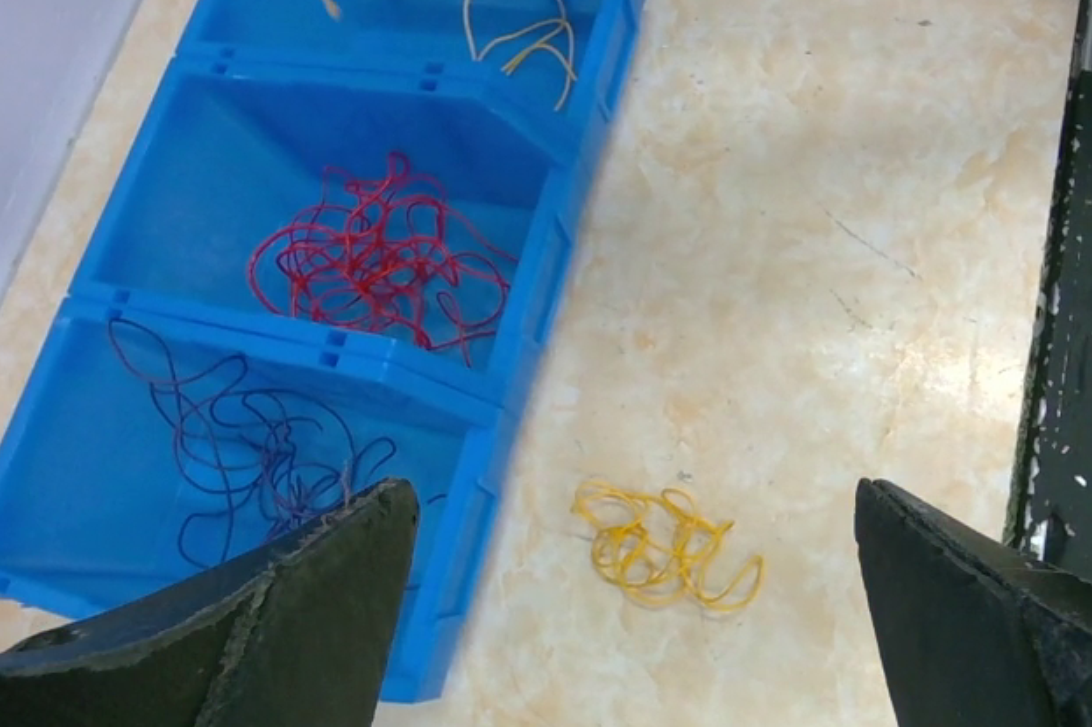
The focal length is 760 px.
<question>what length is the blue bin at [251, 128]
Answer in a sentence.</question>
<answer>The physical length of the blue bin at [251, 128] comes to roughly 25 cm.</answer>
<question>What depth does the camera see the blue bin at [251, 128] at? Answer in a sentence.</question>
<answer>The scene depth at the blue bin at [251, 128] is 47 cm.</answer>
